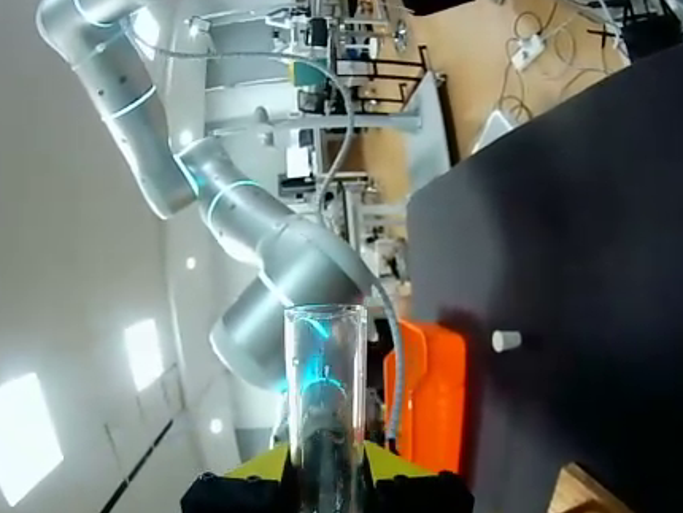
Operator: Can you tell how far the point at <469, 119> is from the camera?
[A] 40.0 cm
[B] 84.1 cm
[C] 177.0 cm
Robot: [C]
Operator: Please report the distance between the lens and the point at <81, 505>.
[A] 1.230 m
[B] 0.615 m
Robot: [A]
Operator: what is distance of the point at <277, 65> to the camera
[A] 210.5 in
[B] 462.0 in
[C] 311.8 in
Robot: [A]
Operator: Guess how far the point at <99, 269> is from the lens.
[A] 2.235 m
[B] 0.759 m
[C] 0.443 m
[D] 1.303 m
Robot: [A]
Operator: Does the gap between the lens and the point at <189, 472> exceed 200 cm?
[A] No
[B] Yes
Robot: [B]
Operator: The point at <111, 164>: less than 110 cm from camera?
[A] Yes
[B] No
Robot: [B]
